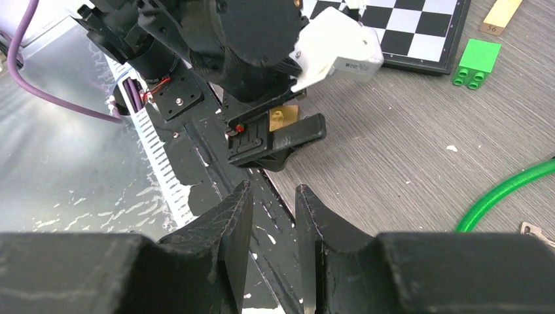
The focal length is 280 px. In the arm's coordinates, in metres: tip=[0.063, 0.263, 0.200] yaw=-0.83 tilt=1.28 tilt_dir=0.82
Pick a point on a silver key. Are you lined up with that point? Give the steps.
Silver key: pixel (529, 227)
Where the gripper would land if it went straight down: (322, 234)
Error right in the picture ≈ 0.198 m
Error up in the picture ≈ 0.000 m
Picture right, in the arm's axes = (cos(yaw), sin(yaw)) = (cos(-0.83), sin(-0.83)) = (0.675, -0.738)
Picture up, in the arm's axes = (-sin(yaw), cos(yaw)) = (0.738, 0.675)
Move = error right · picture right + error up · picture up = 0.198 · (0.675, -0.738) + 0.000 · (0.738, 0.675) = (0.134, -0.146) m
New position = tip + move = (0.063, 0.263) + (0.134, -0.146) = (0.197, 0.117) m
Length of the move = √(0.134² + (-0.146)²) = 0.198 m
Lined up (within 0.02 m)? 0.198 ≥ 0.02, so no
